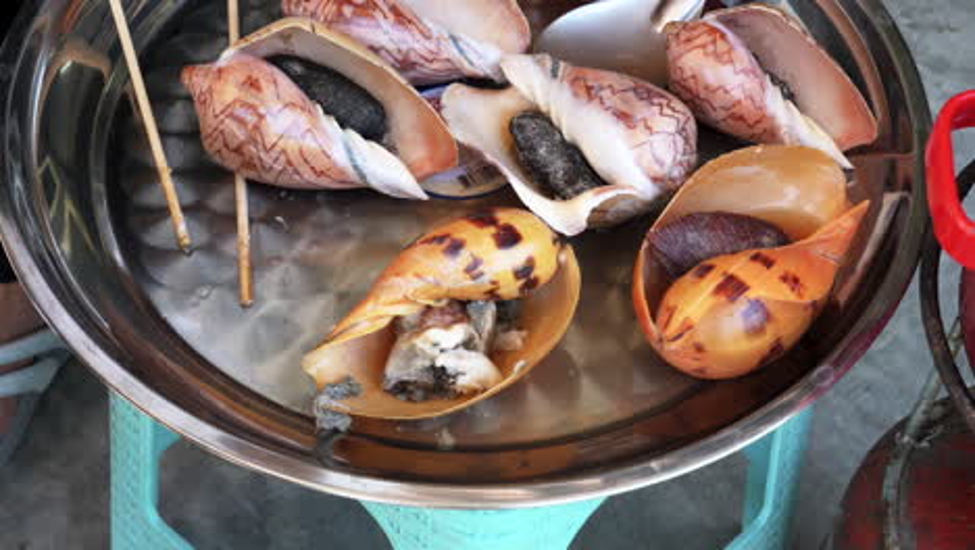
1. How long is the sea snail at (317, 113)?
close to 13.4 centimetres
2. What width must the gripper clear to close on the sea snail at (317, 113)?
About 7.4 centimetres across.
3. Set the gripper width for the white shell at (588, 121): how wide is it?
About 7.6 centimetres across.
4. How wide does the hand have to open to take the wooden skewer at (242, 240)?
Just about 0.5 centimetres.
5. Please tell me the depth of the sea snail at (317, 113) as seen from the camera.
77.8 centimetres, roughly.
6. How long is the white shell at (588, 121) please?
Around 12.0 centimetres, longest side.
